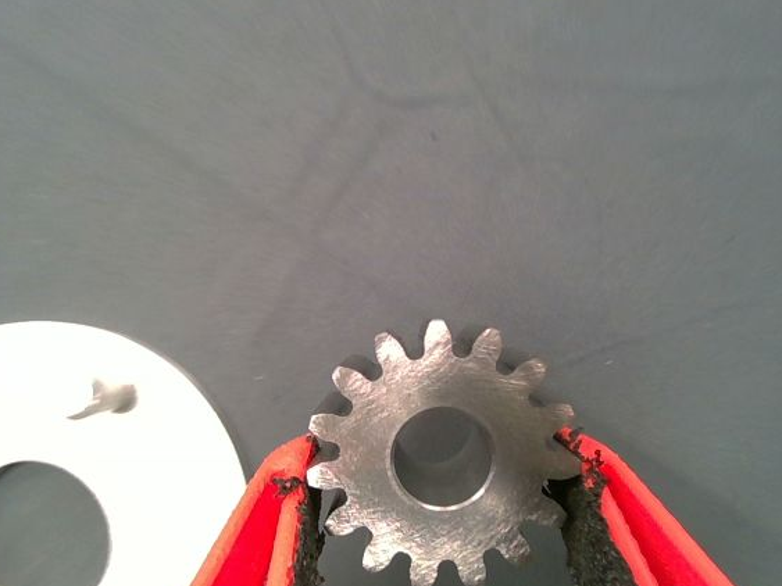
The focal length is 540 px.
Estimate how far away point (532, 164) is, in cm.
18.4
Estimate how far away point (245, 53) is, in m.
0.187
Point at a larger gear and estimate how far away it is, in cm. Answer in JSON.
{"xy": [435, 533], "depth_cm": 8.0}
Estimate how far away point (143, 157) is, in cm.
18.4
